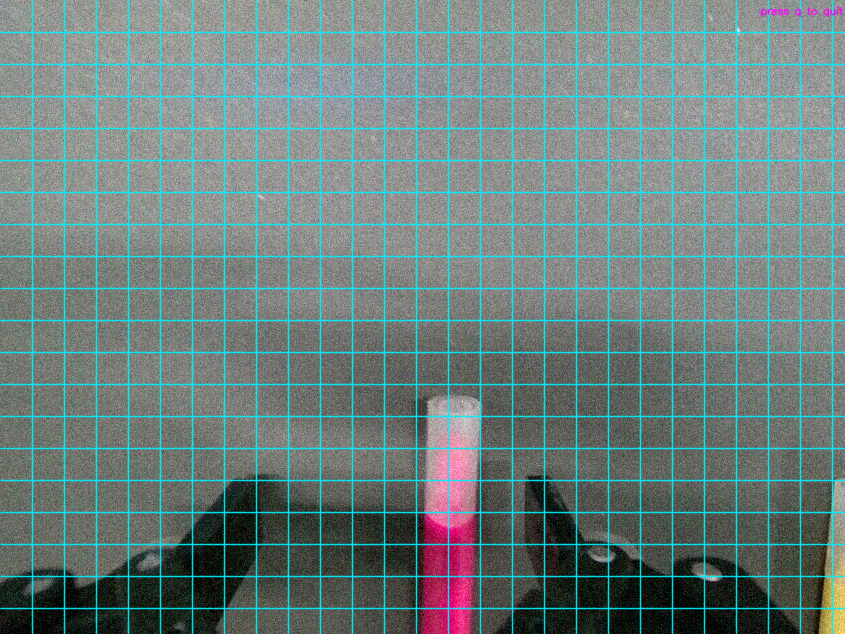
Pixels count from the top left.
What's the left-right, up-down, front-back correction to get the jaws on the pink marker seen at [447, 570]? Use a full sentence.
The TCP reaches the pink marker seen at [447, 570] after a tool-frame translation of 0.017 meters to the right, 0.010 meters down and 0.013 meters back.
